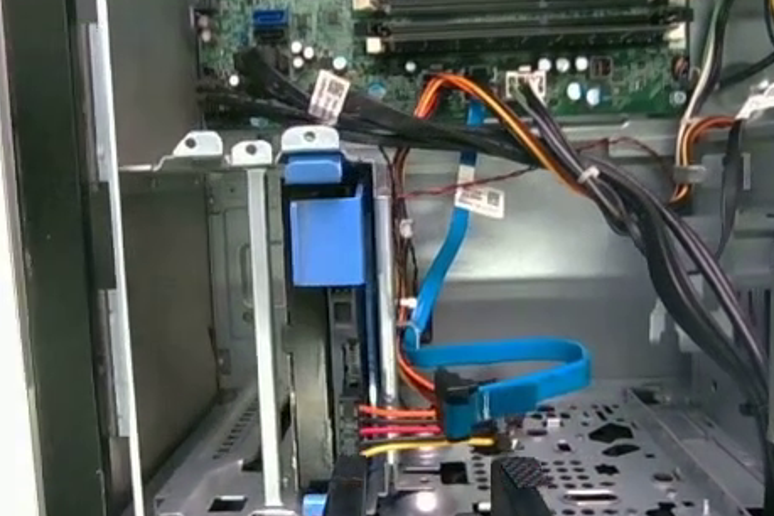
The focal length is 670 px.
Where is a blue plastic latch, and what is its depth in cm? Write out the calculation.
Location: (327, 228)
Edge pixels: (325, 200), (330, 286)
Span in pixels = sqrt((330 - 325)**2 + (286 - 200)**2) = 86 px
Real span ~ 2.6 cm
Distance from the camera = focal length * real span / span in pixels = 670 * 2.6 / 86 = 20.3 cm
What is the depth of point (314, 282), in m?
0.204
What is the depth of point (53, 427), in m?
0.194
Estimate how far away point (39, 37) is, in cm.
18.4
